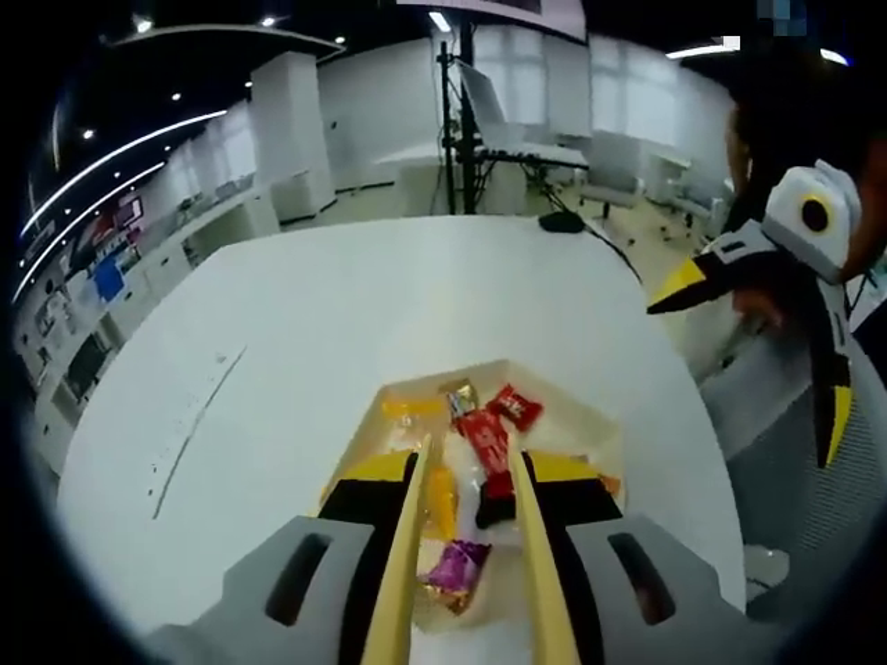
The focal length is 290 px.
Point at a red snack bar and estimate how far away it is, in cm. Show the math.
Location: (509, 402)
Edge pixels: (498, 394), (534, 420)
Span in the image = √((534 − 498)² + (420 − 394)²) = 44 px
True span ≈ 3.7 cm
Depth = focal length × true span ÷ span in the image = 290 × 3.7 ÷ 44 = 24.4 cm
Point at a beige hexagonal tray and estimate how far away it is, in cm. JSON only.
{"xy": [571, 428], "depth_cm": 21.6}
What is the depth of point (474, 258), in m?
0.473
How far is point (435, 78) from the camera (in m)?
2.993
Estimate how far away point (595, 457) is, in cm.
19.6
